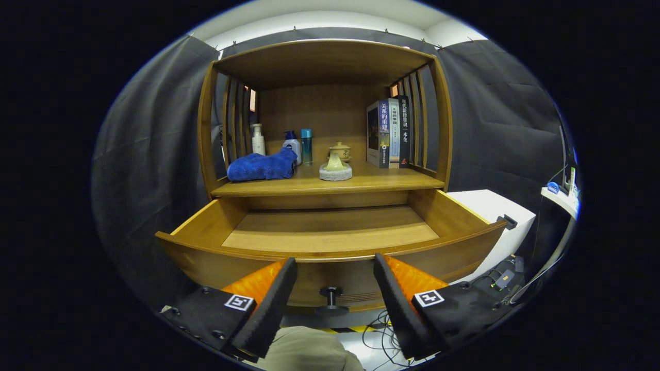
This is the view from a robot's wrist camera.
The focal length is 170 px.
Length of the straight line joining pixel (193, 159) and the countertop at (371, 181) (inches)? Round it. That's roughly 41 in.
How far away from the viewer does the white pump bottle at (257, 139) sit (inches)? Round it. It's about 20 in away.
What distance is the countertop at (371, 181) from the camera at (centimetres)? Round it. The countertop at (371, 181) sits about 35 cm away.
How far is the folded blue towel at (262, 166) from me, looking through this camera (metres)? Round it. Depth: 0.36 m.
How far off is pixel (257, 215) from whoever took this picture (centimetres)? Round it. That's 45 cm.
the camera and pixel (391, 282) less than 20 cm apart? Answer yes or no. Yes
